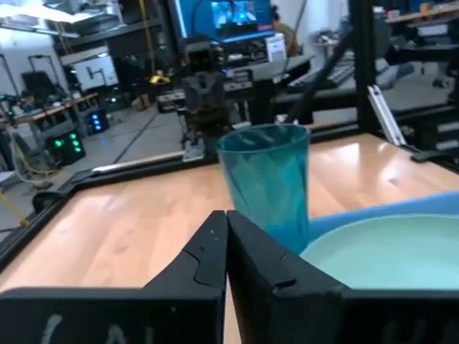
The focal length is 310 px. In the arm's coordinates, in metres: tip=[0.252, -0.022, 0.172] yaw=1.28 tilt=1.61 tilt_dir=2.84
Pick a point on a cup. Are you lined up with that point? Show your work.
Cup: at (266, 181)
Spot straight below the gripper: below the picture
Offset right in the picture ~ 0.042 m
Offset up in the picture ~ 0.167 m
Picture right, in the arm's axes = (cos(yaw), sin(yaw)) = (cos(1.28), sin(1.28)) = (0.287, 0.958)
Picture up, in the arm's axes = (-sin(yaw), cos(yaw)) = (-0.958, 0.287)
Move = offset right * picture right + offset up * picture up = 0.042 * (0.287, 0.958) + 0.167 * (-0.958, 0.287) = (-0.148, 0.088) m
New position = tip + move = (0.252, -0.022) + (-0.148, 0.088) = (0.104, 0.066) m
Length of the move = sqrt((-0.148)**2 + 0.088**2) = 0.172 m
Lined up (within 0.02 m)? 0.172 >= 0.02, so no
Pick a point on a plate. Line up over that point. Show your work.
Plate: at (406, 251)
Spot straight below the gripper: below the picture
Offset right in the picture ~ 0.179 m
Offset up in the picture ~ 0.187 m
Picture right, in the arm's axes = (cos(yaw), sin(yaw)) = (cos(1.28), sin(1.28)) = (0.287, 0.958)
Picture up, in the arm's axes = (-sin(yaw), cos(yaw)) = (-0.958, 0.287)
Move = offset right * picture right + offset up * picture up = 0.179 * (0.287, 0.958) + 0.187 * (-0.958, 0.287) = (-0.128, 0.225) m
New position = tip + move = (0.252, -0.022) + (-0.128, 0.225) = (0.124, 0.203) m
Length of the move = sqrt((-0.128)**2 + 0.225**2) = 0.259 m
Already lined up (within 0.02 m)? 0.259 >= 0.02, so no
